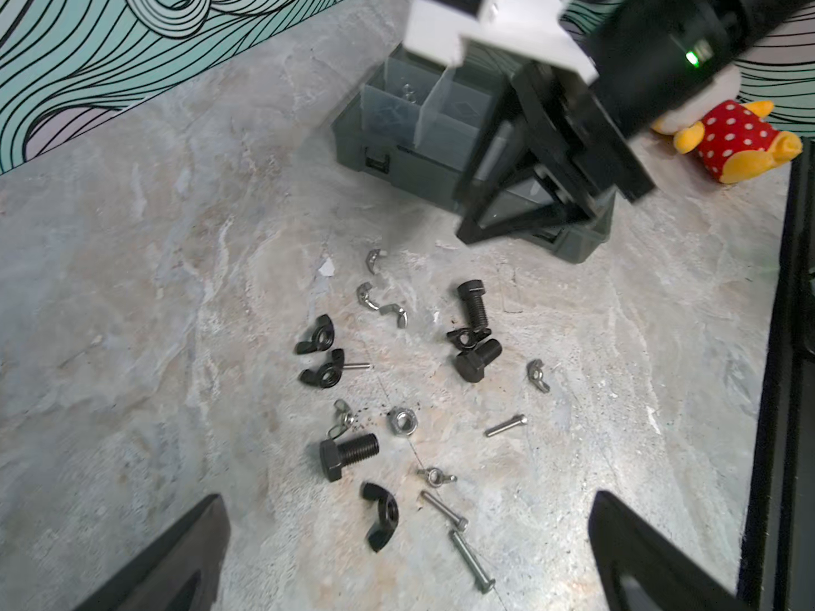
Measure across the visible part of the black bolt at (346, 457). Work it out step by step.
Real span: about 4.1 cm
Edges: (321, 461), (377, 453)
Apparent span = sqrt((377 - 321)^2 + (461 - 453)^2) = 57 px
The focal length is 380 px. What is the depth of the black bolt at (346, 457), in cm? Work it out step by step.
Depth = focal length * real span / apparent span = 380 * 4.1 / 57 = 27.3 cm
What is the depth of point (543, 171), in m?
0.204
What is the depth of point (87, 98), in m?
0.418
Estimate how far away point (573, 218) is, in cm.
21.9
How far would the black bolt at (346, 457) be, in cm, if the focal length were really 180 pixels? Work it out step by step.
Depth = focal length * real span / apparent span = 180 * 4.1 / 57 = 12.9 cm
